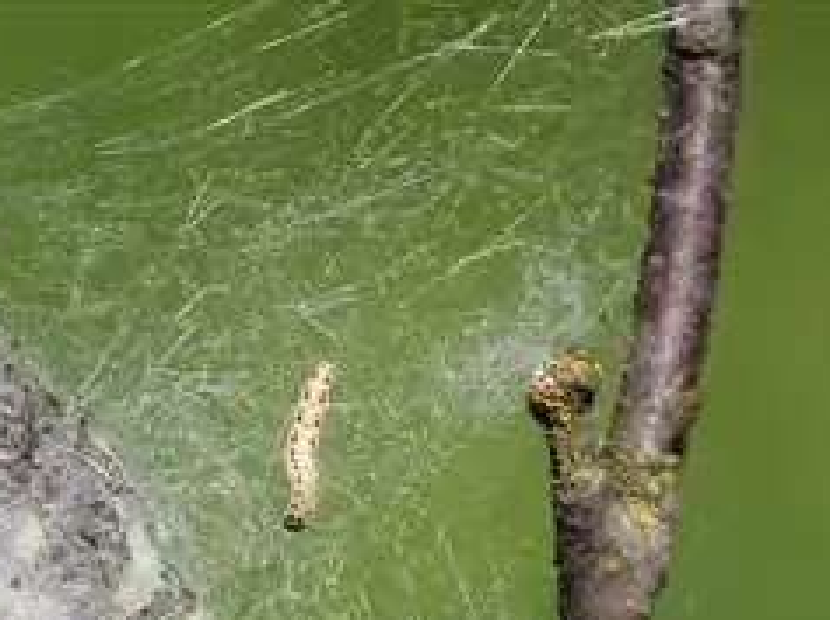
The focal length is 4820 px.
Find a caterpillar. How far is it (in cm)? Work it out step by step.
Location: (306, 446)
Endpoints: (292, 530), (320, 362)
Size in the image = sqrt((320 - 292)^2 + (530 - 362)^2) = 170 px
Real size ≈ 1.3 cm
Depth = focal length * real size / size in the image = 4820 * 1.3 / 170 = 36.9 cm
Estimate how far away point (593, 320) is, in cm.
38.7
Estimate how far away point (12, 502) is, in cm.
34.6
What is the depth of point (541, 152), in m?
0.399
